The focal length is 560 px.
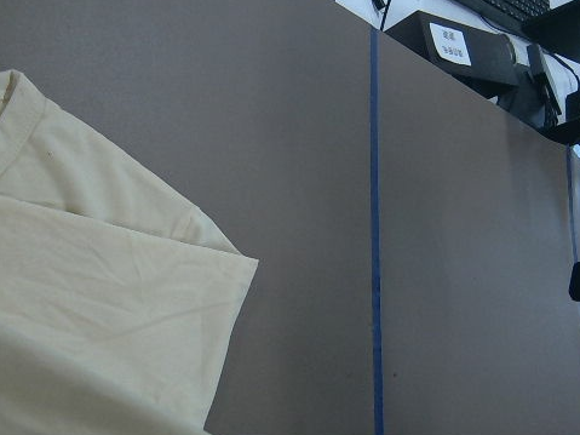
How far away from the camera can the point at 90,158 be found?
1.113 feet

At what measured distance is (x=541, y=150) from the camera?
78.4 cm

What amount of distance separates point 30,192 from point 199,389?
0.15m

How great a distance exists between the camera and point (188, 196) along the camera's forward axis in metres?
0.38

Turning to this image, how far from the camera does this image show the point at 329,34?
0.54 metres

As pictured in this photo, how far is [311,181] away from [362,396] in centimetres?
17.8

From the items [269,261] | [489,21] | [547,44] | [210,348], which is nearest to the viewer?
[210,348]

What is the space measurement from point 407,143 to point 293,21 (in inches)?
6.56

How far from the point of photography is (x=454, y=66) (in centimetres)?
75.5

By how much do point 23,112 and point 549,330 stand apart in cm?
61.1

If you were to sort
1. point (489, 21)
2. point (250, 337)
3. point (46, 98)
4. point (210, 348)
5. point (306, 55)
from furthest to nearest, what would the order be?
point (489, 21)
point (306, 55)
point (250, 337)
point (210, 348)
point (46, 98)

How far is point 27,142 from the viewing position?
31.7 centimetres

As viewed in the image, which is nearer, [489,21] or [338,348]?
[338,348]

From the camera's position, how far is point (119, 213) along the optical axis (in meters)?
0.34

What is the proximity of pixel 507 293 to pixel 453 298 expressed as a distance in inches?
4.19

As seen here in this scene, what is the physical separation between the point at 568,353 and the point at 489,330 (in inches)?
6.81

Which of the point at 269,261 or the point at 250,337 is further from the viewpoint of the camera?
the point at 269,261

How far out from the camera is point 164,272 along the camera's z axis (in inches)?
13.67

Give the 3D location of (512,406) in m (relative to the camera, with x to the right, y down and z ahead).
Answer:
(0.230, 0.195, 0.582)

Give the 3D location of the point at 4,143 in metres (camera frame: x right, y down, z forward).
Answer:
(-0.158, -0.041, 0.308)

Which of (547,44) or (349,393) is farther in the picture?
(547,44)

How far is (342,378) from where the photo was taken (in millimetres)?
435

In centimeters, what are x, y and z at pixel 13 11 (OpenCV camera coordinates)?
(-16.5, -12.3, 33.5)
